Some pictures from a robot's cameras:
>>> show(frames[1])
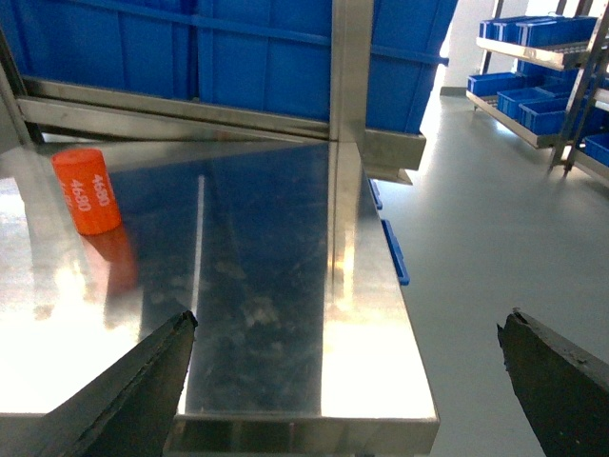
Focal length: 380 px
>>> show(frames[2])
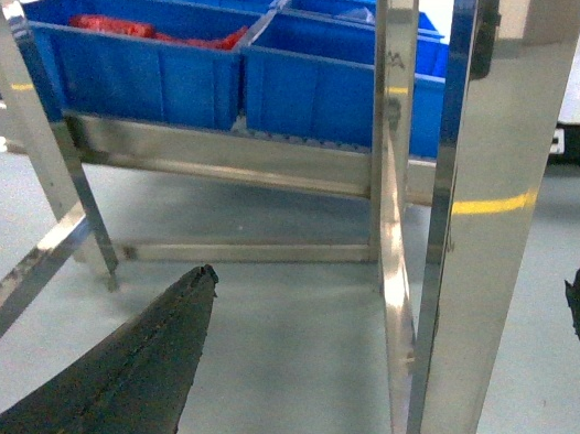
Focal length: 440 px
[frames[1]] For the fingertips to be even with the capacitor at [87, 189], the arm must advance 28.5cm.
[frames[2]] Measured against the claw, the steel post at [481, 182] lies right.
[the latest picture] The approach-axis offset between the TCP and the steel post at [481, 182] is 8.6cm.
